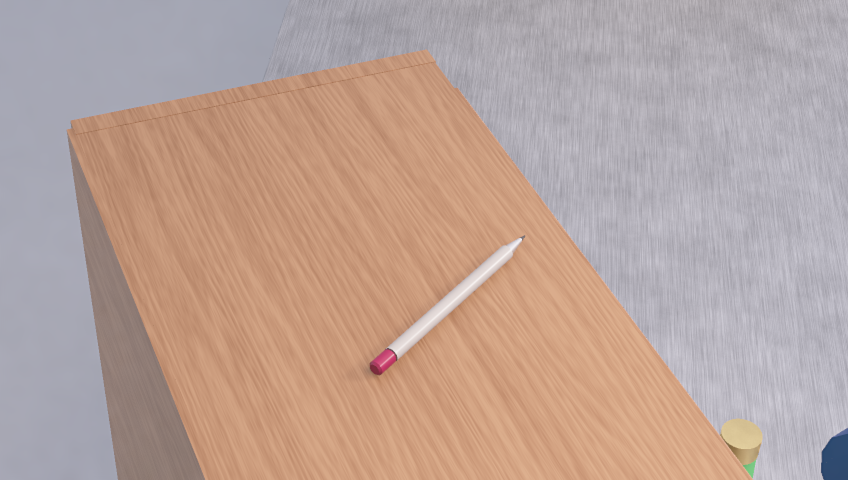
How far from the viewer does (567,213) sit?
164.7cm

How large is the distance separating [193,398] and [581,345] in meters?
0.172

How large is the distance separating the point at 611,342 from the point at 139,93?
2.693 metres

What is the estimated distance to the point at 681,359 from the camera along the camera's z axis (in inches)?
58.13

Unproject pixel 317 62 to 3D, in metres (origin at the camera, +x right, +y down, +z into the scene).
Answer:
(-0.133, -0.221, 1.859)

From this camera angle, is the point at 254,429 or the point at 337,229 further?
the point at 337,229

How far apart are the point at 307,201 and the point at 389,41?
1187 millimetres

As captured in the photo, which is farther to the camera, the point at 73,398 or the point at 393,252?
the point at 73,398

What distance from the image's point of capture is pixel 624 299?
1.541 meters

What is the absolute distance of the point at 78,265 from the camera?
110.47 inches

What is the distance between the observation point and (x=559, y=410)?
63.5 centimetres

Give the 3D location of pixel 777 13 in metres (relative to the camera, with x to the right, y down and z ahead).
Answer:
(0.470, -0.301, 1.987)

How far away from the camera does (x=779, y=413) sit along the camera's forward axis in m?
1.425

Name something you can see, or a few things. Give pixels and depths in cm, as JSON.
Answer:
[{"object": "pen", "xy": [443, 308], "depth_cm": 67.2}]

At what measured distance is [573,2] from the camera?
199.1 centimetres

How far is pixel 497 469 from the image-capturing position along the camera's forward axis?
60.9cm

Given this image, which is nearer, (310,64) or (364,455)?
(364,455)

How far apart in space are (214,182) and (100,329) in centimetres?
14.8
